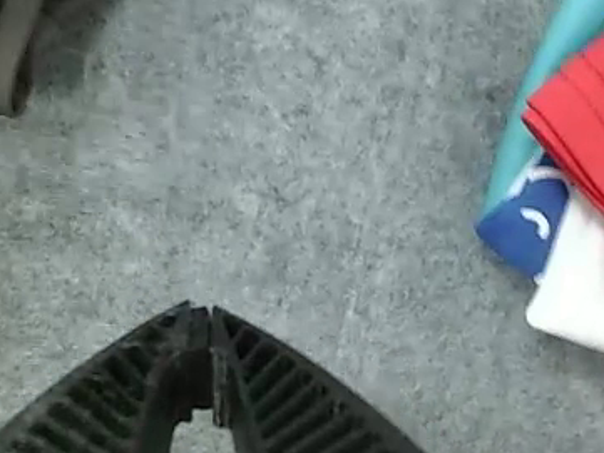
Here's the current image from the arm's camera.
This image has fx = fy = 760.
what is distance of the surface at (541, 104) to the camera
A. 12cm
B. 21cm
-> B. 21cm
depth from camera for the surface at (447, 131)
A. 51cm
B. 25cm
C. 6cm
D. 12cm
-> B. 25cm
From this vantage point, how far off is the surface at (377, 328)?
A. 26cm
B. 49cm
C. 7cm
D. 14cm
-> A. 26cm
